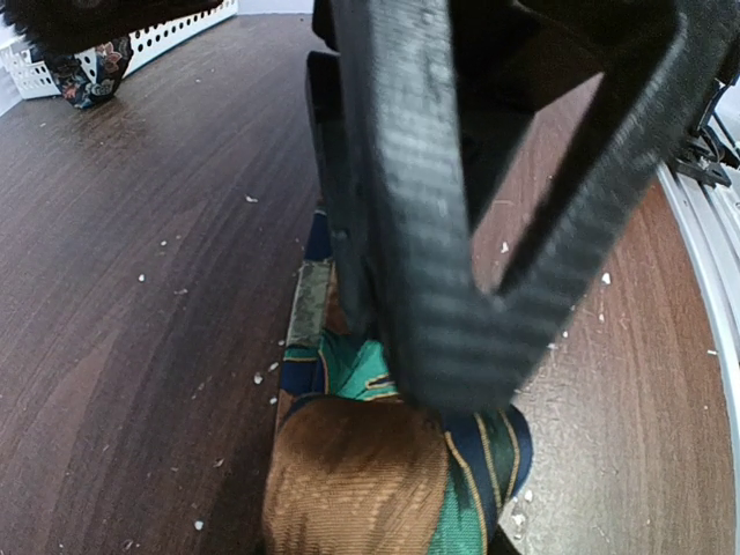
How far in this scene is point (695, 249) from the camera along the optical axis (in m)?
0.18

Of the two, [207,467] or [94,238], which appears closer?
[207,467]

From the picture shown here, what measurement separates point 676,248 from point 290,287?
0.21 meters

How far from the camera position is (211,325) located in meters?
0.14

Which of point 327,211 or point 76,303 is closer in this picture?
point 327,211

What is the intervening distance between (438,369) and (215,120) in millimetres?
263

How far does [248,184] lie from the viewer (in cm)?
19.4

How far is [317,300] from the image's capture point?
14.6 centimetres

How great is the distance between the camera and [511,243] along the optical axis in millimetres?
175

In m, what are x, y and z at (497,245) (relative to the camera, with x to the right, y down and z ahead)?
(0.054, -0.020, 0.173)

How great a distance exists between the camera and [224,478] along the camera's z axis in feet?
0.35

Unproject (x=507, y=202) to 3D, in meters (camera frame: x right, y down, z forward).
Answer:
(0.067, -0.045, 0.193)

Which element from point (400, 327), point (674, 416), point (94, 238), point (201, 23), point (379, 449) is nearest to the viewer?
point (400, 327)

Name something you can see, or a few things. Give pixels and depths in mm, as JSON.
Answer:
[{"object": "small coil", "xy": [370, 474], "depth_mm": 59}]

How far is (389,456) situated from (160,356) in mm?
111

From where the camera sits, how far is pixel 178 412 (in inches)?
4.71

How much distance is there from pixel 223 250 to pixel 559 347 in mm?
149

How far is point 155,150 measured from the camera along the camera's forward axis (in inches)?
8.55
